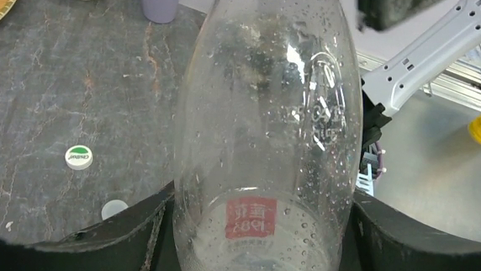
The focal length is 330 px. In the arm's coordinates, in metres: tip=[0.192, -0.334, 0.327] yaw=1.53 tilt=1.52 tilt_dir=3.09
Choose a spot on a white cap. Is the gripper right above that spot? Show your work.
White cap: pixel (78, 156)
Where the gripper would land: (262, 172)
Gap right in the picture ≈ -0.171 m
Gap up in the picture ≈ 0.158 m
Picture right, in the arm's axes = (cos(yaw), sin(yaw)) = (cos(1.53), sin(1.53)) = (0.041, 0.999)
Picture up, in the arm's axes = (-sin(yaw), cos(yaw)) = (-0.999, 0.041)
Move = gap right * picture right + gap up * picture up = -0.171 * (0.041, 0.999) + 0.158 * (-0.999, 0.041) = (-0.165, -0.164) m
Goal = tip + move = (0.192, -0.334) + (-0.165, -0.164) = (0.027, -0.498) m
Distance to move = sqrt((-0.165)^2 + (-0.164)^2) = 0.233 m
Lined up (within 0.02 m)? 0.233 >= 0.02, so no
